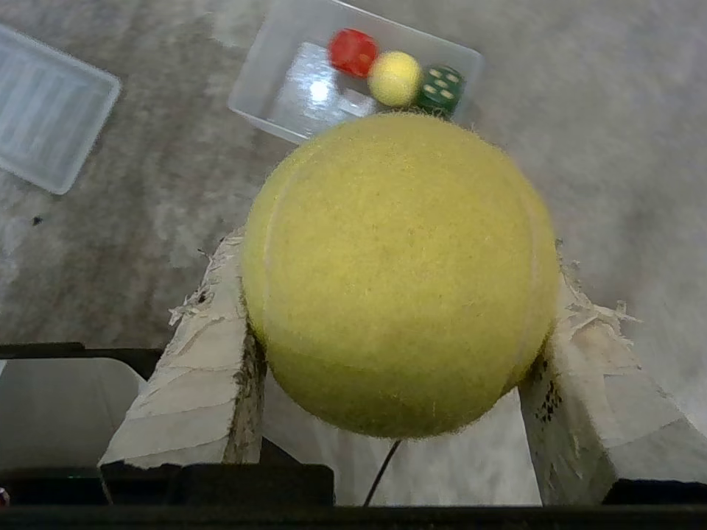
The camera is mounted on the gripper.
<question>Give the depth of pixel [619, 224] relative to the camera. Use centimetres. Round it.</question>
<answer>62</answer>
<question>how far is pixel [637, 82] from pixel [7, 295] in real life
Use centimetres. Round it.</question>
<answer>91</answer>
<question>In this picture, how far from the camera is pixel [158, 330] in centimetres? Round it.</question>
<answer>64</answer>
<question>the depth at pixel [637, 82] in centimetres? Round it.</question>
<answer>63</answer>
